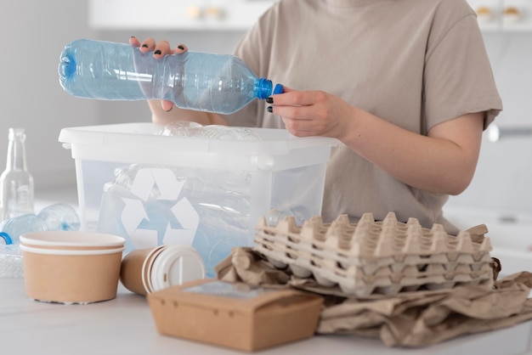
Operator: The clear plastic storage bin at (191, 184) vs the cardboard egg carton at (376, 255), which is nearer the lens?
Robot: The cardboard egg carton is in front.
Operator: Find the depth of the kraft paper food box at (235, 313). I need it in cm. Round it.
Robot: Around 152 cm.
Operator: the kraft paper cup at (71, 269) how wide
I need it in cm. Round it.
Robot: Probably around 13 cm.
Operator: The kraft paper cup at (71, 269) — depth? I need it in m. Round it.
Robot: Roughly 1.72 m from the viewpoint.
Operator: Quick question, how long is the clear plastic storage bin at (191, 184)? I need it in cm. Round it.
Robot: That's around 37 cm.
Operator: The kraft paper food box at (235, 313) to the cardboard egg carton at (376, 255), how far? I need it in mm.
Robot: Estimated: 184 mm.
